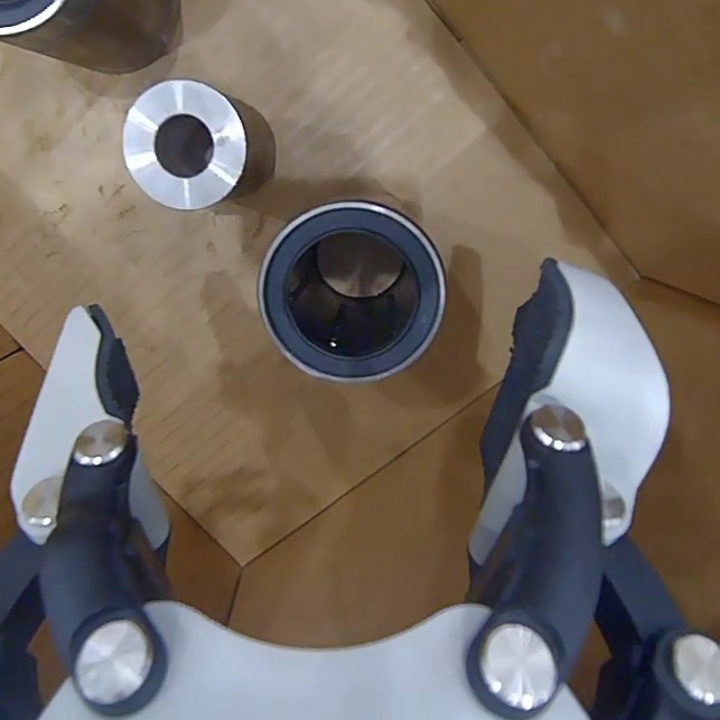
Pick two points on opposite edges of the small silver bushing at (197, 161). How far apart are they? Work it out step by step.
Actual size ~ 3.6 cm
Edge pixels: (197, 81), (197, 208)
Apparent size = 208 - 81 = 127 px
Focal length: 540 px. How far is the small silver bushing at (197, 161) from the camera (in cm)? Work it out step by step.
Depth = focal length * actual size / apparent size = 540 * 3.6 / 127 = 15.3 cm
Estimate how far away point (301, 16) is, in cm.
19.1
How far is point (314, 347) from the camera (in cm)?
14.6
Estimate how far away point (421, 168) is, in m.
0.200
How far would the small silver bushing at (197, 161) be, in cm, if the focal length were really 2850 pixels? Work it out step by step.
Depth = focal length * actual size / apparent size = 2850 * 3.6 / 127 = 80.8 cm
